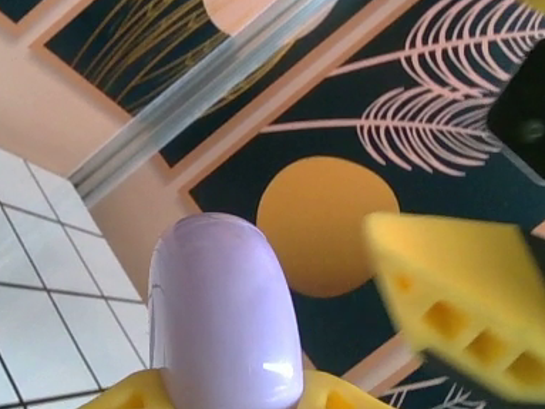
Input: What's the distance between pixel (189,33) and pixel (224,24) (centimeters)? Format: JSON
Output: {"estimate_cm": 5.5}
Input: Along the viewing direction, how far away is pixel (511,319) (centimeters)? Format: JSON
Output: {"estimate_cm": 14.7}
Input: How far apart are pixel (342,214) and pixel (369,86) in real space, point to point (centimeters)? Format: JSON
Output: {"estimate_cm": 17.1}
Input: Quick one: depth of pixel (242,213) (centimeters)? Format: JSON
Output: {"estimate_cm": 73.8}
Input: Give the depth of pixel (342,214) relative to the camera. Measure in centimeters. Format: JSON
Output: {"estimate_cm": 70.9}
